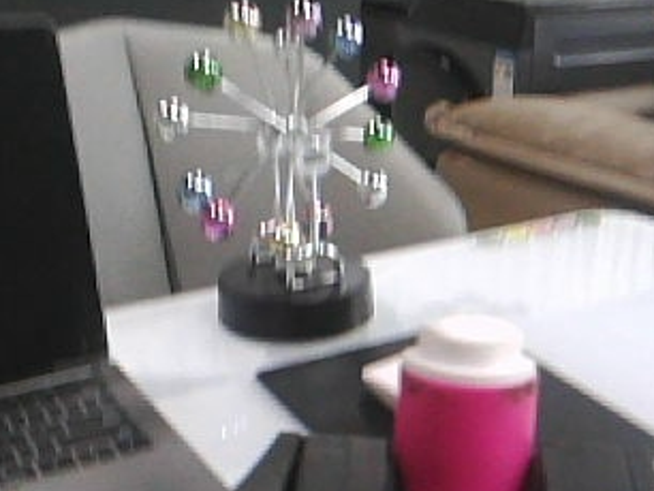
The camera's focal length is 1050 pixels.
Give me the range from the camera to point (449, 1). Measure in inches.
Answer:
82 inches
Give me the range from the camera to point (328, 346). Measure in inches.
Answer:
27 inches
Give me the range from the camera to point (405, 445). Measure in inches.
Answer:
4 inches
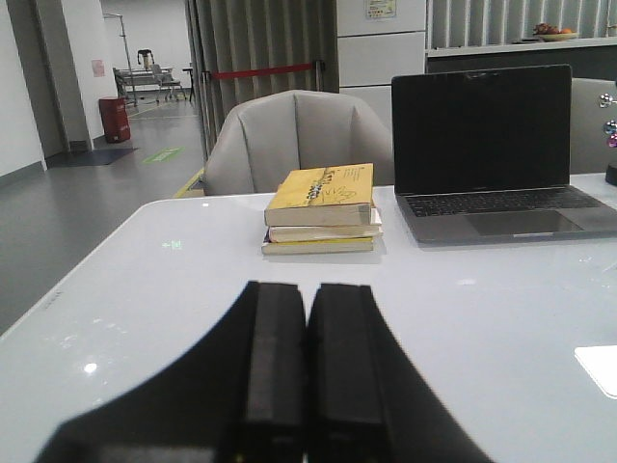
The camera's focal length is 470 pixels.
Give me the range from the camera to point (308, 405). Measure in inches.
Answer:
3 inches
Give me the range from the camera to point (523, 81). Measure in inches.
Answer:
32 inches
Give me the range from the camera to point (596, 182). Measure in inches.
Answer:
34 inches
